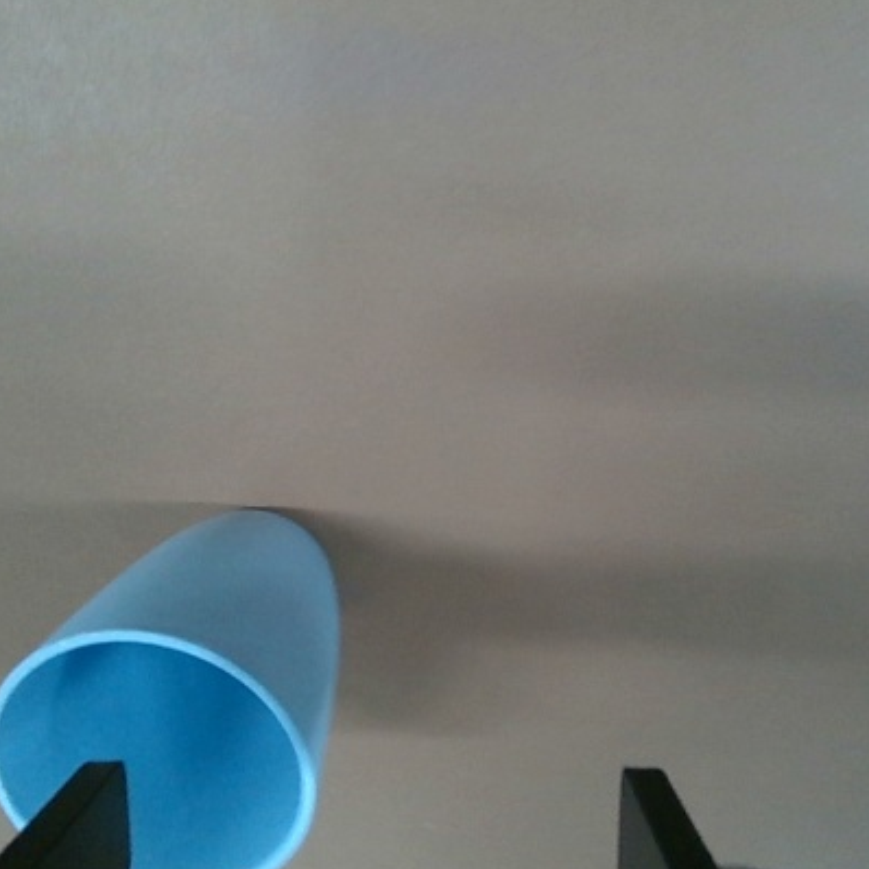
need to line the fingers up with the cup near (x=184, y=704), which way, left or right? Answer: Left.
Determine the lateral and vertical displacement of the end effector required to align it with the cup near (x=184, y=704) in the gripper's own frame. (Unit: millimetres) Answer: Left: 69 millimeters, down: 23 millimeters.
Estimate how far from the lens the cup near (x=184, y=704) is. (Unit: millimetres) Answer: 267 millimeters.
